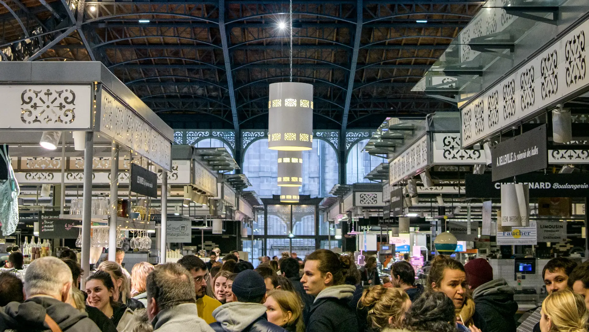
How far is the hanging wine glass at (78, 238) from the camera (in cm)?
869.5
